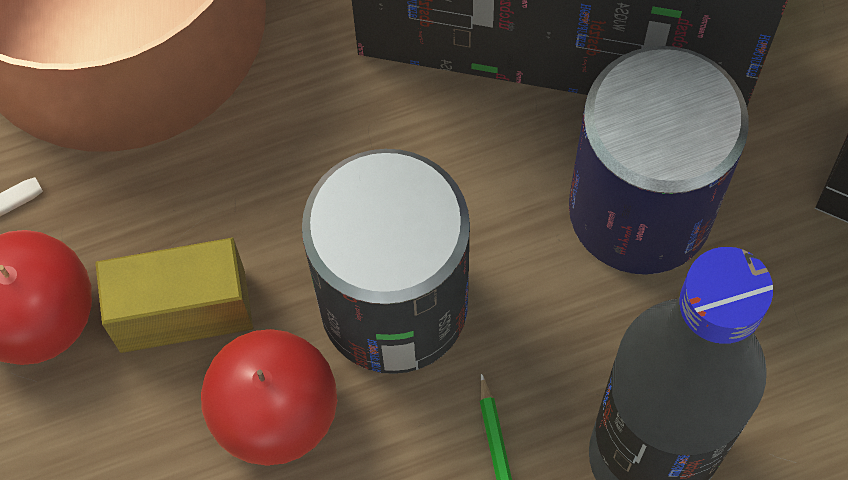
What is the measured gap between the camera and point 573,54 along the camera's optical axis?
787 mm

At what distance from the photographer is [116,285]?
29.09 inches

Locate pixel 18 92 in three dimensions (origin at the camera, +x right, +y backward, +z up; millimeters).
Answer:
(-200, -764, 73)

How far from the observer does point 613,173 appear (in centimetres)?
69.2

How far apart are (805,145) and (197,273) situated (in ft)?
1.057

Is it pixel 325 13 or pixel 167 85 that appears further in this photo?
pixel 325 13

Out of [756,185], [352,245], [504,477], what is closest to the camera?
[352,245]

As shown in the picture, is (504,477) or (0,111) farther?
(0,111)

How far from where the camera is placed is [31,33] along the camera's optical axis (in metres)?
0.840

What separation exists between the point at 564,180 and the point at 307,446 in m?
0.199

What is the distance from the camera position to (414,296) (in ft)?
2.198

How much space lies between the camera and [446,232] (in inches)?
26.67

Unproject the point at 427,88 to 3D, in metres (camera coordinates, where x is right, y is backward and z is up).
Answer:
(0.002, -0.828, 0.081)

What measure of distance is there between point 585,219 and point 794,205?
11.8 cm

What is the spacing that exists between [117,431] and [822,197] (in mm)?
370

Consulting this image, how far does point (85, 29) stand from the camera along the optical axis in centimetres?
84.1

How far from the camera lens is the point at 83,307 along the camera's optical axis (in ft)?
2.449

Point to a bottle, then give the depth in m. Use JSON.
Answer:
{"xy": [686, 375], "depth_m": 0.583}
